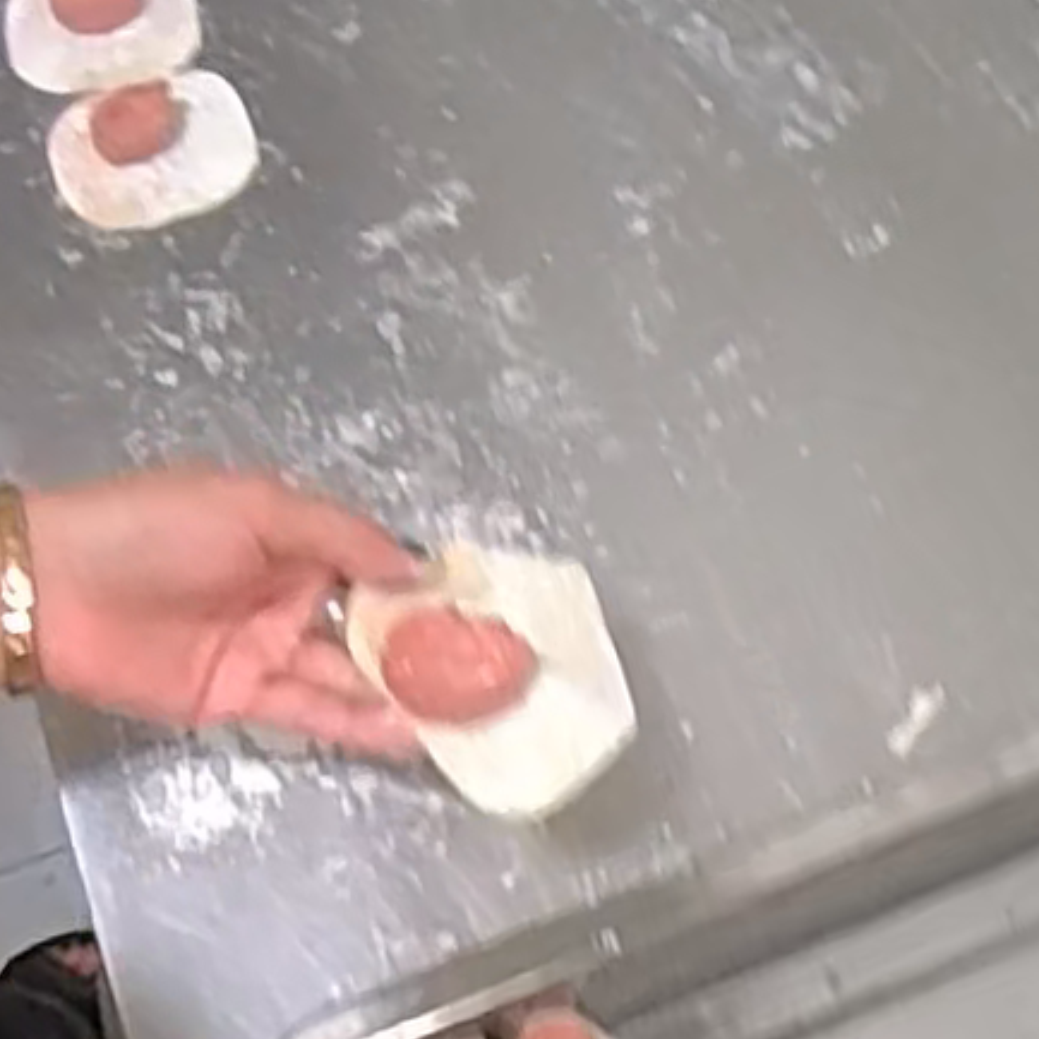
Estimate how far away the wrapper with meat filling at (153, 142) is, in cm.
64.9
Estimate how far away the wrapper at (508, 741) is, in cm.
43.9
